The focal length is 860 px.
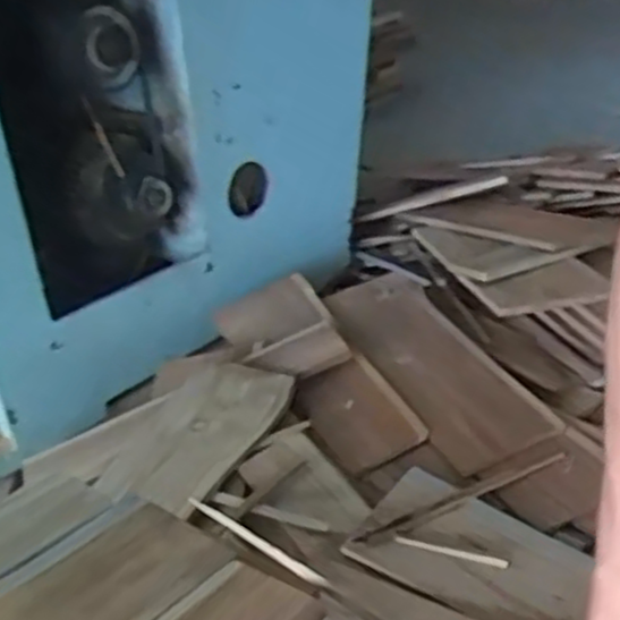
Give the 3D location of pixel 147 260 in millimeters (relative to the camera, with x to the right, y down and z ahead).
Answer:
(-272, -81, 1478)

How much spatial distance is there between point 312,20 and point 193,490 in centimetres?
85.5

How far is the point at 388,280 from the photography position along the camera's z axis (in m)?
1.509

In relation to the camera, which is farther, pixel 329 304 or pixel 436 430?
pixel 329 304

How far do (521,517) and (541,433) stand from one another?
142 millimetres

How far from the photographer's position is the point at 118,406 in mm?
1441

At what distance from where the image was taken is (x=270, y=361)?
134.0 centimetres

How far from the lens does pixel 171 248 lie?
149.1cm

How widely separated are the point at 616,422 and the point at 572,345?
3.066ft

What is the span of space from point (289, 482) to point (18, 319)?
0.488 m

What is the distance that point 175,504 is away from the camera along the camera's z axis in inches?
44.53

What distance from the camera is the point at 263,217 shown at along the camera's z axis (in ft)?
5.200

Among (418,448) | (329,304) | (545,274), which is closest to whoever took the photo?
(418,448)

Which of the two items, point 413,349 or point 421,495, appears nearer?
point 421,495

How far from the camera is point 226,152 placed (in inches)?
57.58

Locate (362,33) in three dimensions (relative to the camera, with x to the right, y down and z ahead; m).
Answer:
(0.098, -0.501, 1.642)

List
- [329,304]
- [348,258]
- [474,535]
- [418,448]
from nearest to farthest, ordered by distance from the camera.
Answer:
[474,535]
[418,448]
[329,304]
[348,258]

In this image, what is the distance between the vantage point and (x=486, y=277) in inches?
52.15

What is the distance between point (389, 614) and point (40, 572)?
1.223ft

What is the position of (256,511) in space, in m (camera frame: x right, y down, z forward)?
(-0.067, 0.254, 1.062)

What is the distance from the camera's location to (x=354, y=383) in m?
1.253

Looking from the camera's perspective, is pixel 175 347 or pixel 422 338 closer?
pixel 422 338

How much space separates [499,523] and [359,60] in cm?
98.2
